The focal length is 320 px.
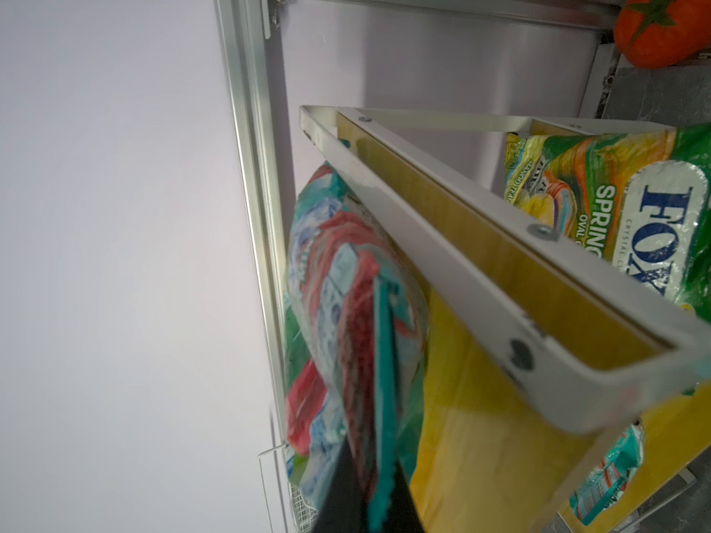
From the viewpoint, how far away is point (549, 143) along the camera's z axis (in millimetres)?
230

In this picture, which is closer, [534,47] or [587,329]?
[587,329]

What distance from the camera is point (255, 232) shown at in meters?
0.29

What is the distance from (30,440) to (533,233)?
46.2 cm

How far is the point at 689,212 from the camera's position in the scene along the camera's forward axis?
161 millimetres

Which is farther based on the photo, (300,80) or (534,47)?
(534,47)

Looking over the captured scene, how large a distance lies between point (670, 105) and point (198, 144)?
0.44 m

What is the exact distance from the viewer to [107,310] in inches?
11.63

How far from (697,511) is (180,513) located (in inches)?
23.38

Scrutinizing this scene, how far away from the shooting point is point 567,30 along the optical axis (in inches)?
12.95

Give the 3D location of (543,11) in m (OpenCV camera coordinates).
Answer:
(0.182, -0.232, 0.299)

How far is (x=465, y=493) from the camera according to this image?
0.407ft

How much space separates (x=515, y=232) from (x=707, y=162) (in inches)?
6.14

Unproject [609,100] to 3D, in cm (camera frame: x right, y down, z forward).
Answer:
(28.5, -17.5, 34.6)

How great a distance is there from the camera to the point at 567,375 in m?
0.05

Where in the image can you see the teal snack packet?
(345, 303)

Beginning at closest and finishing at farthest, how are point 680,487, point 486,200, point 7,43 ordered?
point 486,200
point 7,43
point 680,487

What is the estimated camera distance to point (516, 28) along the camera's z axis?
313 mm
